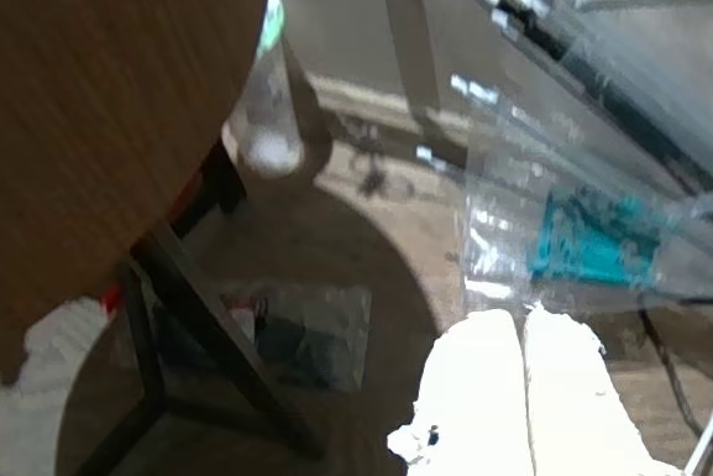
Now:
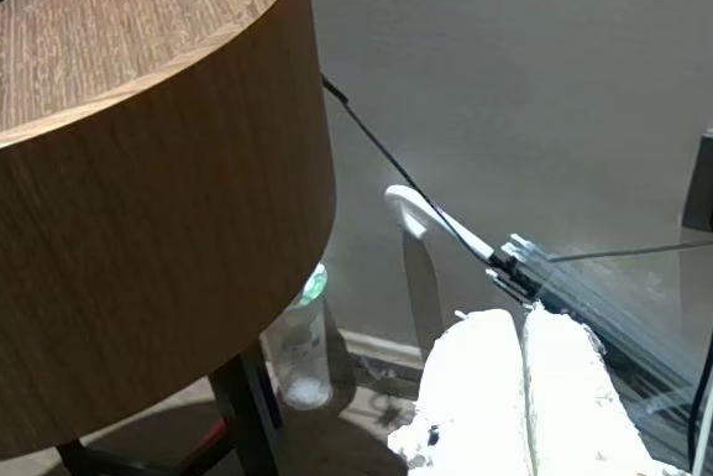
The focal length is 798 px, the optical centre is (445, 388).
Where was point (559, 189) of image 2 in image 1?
out of view
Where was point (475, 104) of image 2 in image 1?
out of view
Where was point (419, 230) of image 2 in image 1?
out of view
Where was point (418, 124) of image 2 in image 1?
out of view
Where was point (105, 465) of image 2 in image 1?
hidden
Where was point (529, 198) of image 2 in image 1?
out of view
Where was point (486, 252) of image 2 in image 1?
out of view
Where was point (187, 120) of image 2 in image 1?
out of view
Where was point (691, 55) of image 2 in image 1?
out of view
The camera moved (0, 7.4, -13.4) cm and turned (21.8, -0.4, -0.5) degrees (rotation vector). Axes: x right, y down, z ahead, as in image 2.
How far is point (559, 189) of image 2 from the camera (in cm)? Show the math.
Same point in image 1: out of view, so can't triangulate
Depth ~ 68.7 cm
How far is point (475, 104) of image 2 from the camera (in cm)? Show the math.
Same point in image 1: out of view, so can't triangulate
Depth ~ 65.3 cm
